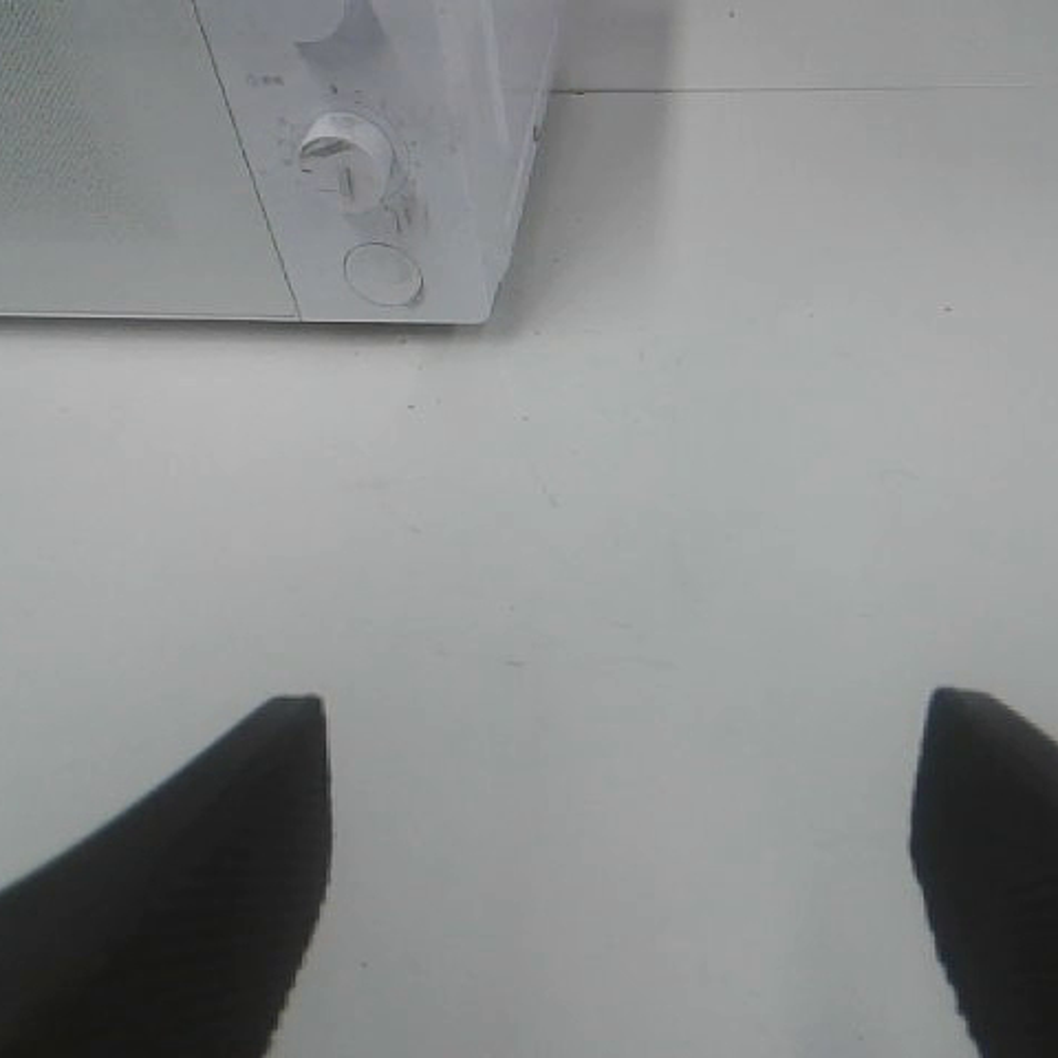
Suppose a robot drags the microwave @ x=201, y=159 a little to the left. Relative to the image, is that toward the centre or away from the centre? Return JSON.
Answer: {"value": "away from the centre"}
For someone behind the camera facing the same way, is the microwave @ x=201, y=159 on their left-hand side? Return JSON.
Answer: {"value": "yes"}
